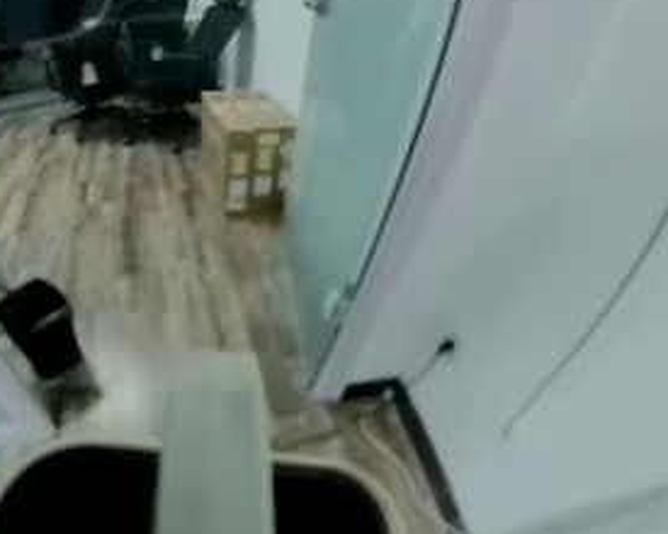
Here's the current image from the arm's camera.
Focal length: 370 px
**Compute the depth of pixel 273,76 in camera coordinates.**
The camera is 218.4 cm from pixel 273,76.

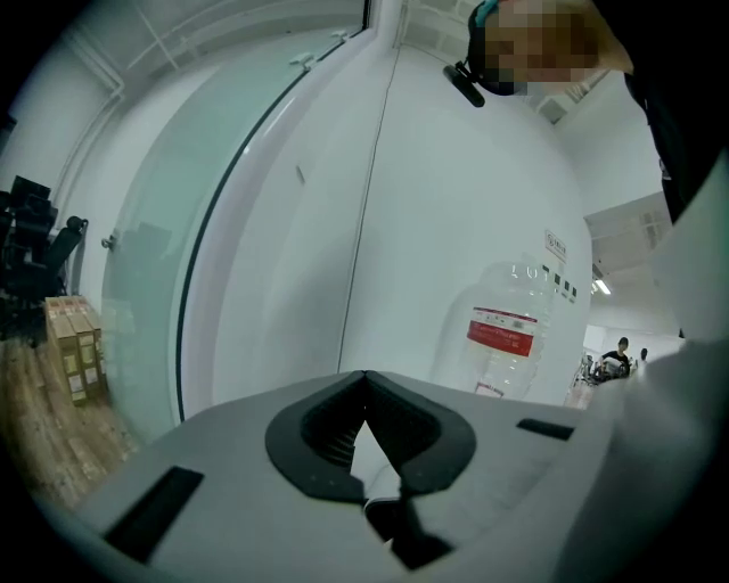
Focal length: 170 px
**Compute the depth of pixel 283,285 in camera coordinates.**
The camera is 50.0 cm from pixel 283,285.

